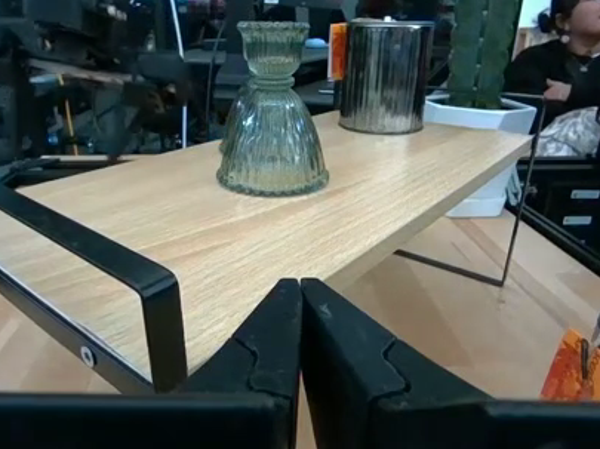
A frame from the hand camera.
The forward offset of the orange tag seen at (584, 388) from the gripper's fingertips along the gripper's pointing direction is 0.10m.
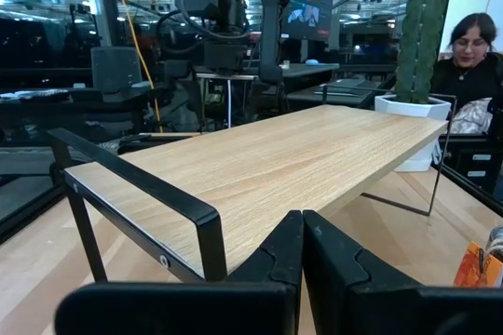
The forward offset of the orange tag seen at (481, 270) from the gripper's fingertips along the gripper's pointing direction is 0.11m.
